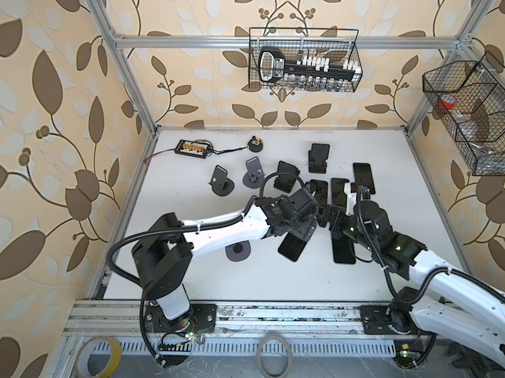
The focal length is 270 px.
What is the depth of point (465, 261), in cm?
90.0
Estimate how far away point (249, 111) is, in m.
1.197
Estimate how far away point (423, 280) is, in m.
0.516
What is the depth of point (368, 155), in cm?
113.2
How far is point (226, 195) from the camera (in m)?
1.015
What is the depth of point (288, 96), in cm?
113.9
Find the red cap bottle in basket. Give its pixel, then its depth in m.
(447, 101), 0.895 m
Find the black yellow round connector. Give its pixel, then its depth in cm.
(253, 141), 114.4 cm
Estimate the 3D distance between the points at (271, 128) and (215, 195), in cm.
44.1
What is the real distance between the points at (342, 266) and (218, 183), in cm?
50.1
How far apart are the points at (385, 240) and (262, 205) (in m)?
0.288
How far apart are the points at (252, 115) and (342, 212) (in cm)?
66.1
